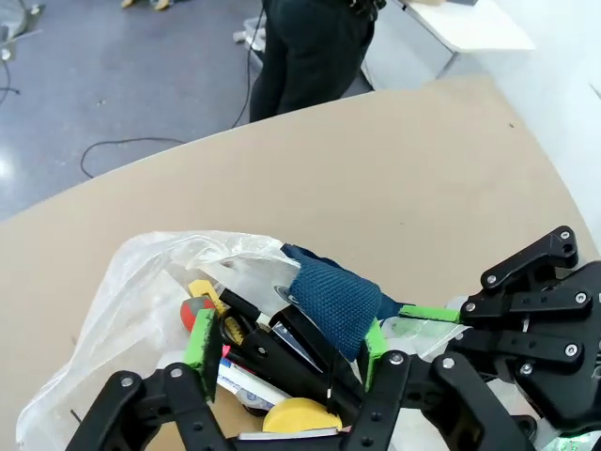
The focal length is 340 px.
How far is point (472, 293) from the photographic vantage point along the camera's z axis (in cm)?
41.9

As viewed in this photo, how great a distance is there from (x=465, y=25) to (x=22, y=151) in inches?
74.46

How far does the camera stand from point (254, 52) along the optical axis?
1.648 metres

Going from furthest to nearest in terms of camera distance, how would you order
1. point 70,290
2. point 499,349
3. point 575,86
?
point 575,86 > point 70,290 > point 499,349

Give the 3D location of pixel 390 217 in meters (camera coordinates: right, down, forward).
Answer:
(0.106, -0.032, 0.425)

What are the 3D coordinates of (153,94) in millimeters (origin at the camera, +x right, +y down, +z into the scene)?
(-763, -734, 1458)

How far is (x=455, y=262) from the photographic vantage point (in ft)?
1.406

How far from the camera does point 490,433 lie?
69 mm

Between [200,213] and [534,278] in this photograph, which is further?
[200,213]

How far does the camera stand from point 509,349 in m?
0.118

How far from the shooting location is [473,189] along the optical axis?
0.484 metres

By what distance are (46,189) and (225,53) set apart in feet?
3.865

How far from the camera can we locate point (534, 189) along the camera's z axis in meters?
0.530

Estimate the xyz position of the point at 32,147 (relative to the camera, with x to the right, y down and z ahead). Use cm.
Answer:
(-132.5, -45.5, 120.9)

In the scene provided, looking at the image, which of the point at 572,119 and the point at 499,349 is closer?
the point at 499,349

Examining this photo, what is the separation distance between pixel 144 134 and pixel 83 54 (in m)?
0.816

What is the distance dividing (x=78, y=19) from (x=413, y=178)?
7.945ft

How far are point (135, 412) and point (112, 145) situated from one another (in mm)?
1561

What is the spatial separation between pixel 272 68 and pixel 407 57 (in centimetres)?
89.6

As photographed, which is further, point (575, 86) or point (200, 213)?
point (575, 86)

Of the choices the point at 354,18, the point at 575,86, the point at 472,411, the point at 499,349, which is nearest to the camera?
the point at 472,411

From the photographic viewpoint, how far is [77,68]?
1.409 meters

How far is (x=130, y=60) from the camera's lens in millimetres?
1499
